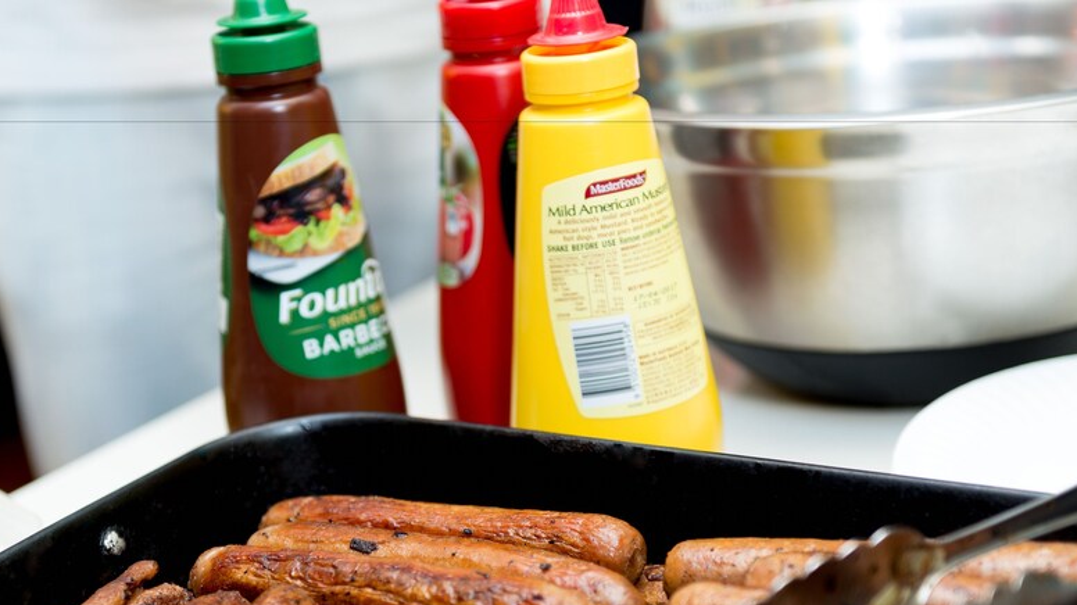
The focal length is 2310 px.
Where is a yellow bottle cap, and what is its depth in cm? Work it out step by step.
Pixel: (580, 72)
Edge pixels: (522, 78), (639, 65)
Size in pixels = √((639 - 522)² + (78 - 65)²) = 118 px
Real size ≈ 4.6 cm
Distance from the camera = focal length × real size / size in pixels = 2310 × 4.6 / 118 = 90.1 cm
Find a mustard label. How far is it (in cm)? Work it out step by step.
Pixel: (622, 292)
Edge pixels: (600, 169), (641, 411)
Size in pixels = √((641 - 600)² + (411 - 169)²) = 245 px
Real size ≈ 9.7 cm
Distance from the camera = focal length × real size / size in pixels = 2310 × 9.7 / 245 = 91.5 cm
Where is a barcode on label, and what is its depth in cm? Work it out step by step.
Pixel: (605, 361)
Edge pixels: (597, 318), (614, 404)
Size in pixels = √((614 - 597)² + (404 - 318)²) = 88 px
Real size ≈ 3.5 cm
Distance from the camera = focal length × real size / size in pixels = 2310 × 3.5 / 88 = 91.9 cm
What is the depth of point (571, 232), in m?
0.910
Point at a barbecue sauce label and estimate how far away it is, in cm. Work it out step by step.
Pixel: (315, 269)
Edge pixels: (301, 147), (329, 378)
Size in pixels = √((329 - 301)² + (378 - 147)²) = 233 px
Real size ≈ 9.8 cm
Distance from the camera = focal length × real size / size in pixels = 2310 × 9.8 / 233 = 97.2 cm
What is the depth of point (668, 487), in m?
0.879
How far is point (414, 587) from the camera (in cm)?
81.8
